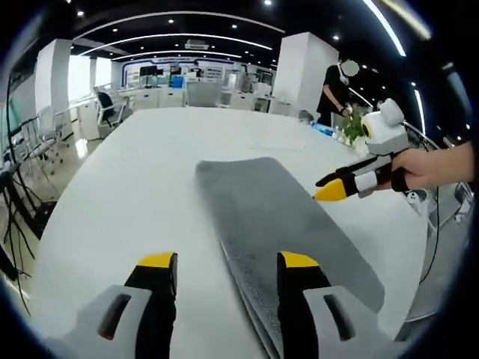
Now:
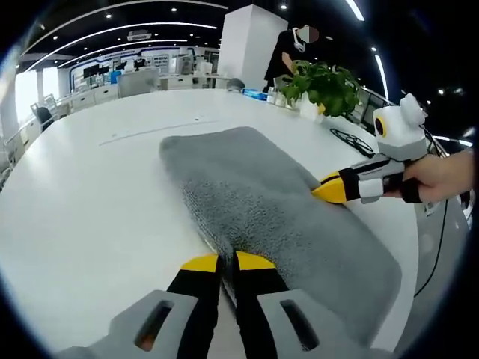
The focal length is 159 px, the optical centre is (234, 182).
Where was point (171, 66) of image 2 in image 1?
[230, 81]
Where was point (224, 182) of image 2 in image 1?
hidden
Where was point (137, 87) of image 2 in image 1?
[203, 97]
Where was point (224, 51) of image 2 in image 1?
[280, 75]
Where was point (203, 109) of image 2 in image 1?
[300, 139]
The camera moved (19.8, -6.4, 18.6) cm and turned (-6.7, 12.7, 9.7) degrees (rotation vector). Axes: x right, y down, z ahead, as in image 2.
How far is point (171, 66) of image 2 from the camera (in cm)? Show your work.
Same point in image 1: (230, 81)
Lens distortion: too large to triangulate
Estimated depth ≈ 263.9 cm
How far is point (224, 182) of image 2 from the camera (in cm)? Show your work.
Same point in image 1: hidden, so can't triangulate
Estimated depth ≈ 15.4 cm
